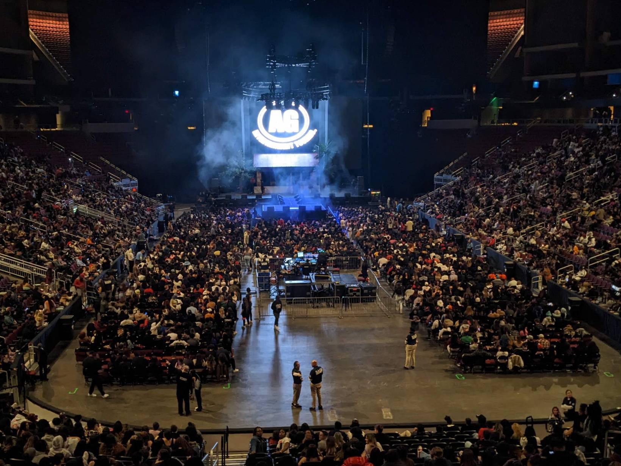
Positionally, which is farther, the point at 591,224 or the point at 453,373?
the point at 591,224

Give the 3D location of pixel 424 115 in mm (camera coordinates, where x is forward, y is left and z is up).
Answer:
(47443, -7643, 7932)

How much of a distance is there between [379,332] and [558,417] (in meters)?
8.22

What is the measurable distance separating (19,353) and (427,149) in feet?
122

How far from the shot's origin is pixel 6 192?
26.9m

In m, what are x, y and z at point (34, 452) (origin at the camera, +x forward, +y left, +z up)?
(8.14, 3.30, -2.62)

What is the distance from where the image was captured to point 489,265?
2494 centimetres

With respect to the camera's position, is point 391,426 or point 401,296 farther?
point 401,296

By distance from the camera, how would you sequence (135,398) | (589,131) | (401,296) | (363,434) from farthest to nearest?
(589,131) > (401,296) > (135,398) > (363,434)

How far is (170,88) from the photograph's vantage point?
45754 mm

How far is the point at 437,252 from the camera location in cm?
2458

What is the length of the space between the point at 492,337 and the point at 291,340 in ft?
16.9

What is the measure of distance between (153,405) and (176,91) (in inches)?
1369

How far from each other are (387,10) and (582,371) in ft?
114

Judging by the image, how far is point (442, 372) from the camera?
15.9 metres

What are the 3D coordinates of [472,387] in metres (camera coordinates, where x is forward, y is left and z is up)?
(14.92, -3.43, -3.28)

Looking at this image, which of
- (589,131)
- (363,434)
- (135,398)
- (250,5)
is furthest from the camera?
(250,5)

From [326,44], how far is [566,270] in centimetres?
2868

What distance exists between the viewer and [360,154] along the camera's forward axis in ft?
150

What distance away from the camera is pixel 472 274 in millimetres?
21781

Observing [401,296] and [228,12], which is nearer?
[401,296]

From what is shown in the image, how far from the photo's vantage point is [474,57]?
46.5 m

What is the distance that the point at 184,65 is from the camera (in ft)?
150
